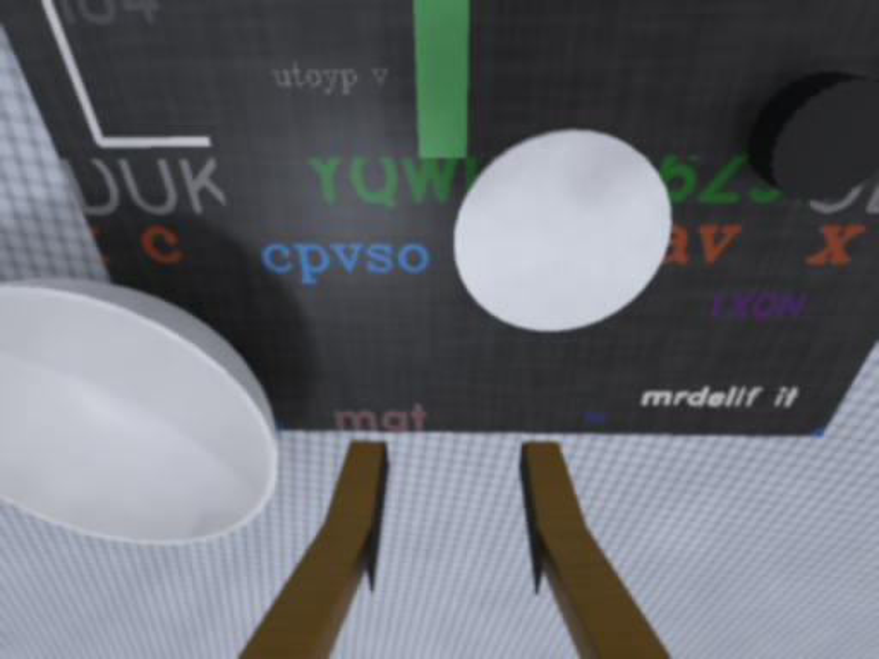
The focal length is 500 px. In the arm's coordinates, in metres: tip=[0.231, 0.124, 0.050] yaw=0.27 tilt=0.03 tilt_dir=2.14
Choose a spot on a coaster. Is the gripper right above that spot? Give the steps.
Coaster: pixel (562, 230)
Spot straight below the gripper: (455, 267)
Offset right in the image ≈ 0.045 m
Offset up in the image ≈ 0.019 m
Image right, in the arm's axes = (cos(yaw), sin(yaw)) = (cos(0.27), sin(0.27)) = (0.964, 0.267)
Image up, in the arm's axes = (-sin(yaw), cos(yaw)) = (-0.267, 0.964)
Move = offset right · image right + offset up · image up = 0.045 · (0.964, 0.267) + 0.019 · (-0.267, 0.964) = (0.038, 0.030) m
Goal = tip + move = (0.231, 0.124) + (0.038, 0.030) = (0.269, 0.154) m
Length of the move = √(0.038² + 0.030²) = 0.048 m
Lined up (within 0.02 m)? 0.048 ≥ 0.02, so no
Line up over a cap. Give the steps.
Cap: pixel (818, 136)
Spot straight below the gripper: (455, 267)
Offset right in the image ≈ 0.124 m
Offset up in the image ≈ 0.058 m
Image right, in the arm's axes = (cos(yaw), sin(yaw)) = (cos(0.27), sin(0.27)) = (0.964, 0.267)
Image up, in the arm's axes = (-sin(yaw), cos(yaw)) = (-0.267, 0.964)
Move = offset right · image right + offset up · image up = 0.124 · (0.964, 0.267) + 0.058 · (-0.267, 0.964) = (0.104, 0.089) m
Goal = tip + move = (0.231, 0.124) + (0.104, 0.089) = (0.335, 0.213) m
Length of the move = √(0.104² + 0.089²) = 0.137 m
Lined up already (within 0.02 m)? 0.137 ≥ 0.02, so no
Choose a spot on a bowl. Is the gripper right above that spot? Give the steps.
Bowl: pixel (127, 416)
Spot straight below the gripper: (455, 267)
Offset right in the image ≈ -0.179 m
Offset up in the image ≈ -0.087 m
Image right, in the arm's axes = (cos(yaw), sin(yaw)) = (cos(0.27), sin(0.27)) = (0.964, 0.267)
Image up, in the arm's axes = (-sin(yaw), cos(yaw)) = (-0.267, 0.964)
Move = offset right · image right + offset up · image up = -0.179 · (0.964, 0.267) + (-0.087) · (-0.267, 0.964) = (-0.149, -0.132) m
Goal = tip + move = (0.231, 0.124) + (-0.149, -0.132) = (0.082, -0.008) m
Length of the move = √((-0.149)² + (-0.132)²) = 0.199 m
Lined up (within 0.02 m)? 0.199 ≥ 0.02, so no
